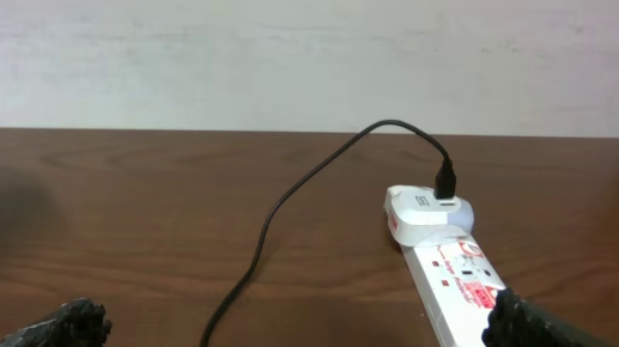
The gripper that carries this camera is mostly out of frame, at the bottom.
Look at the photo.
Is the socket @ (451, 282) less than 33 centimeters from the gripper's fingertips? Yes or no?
Yes.
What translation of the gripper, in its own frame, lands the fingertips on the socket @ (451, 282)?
12.4 centimeters to the right; 11.2 centimeters down; 16.6 centimeters forward.
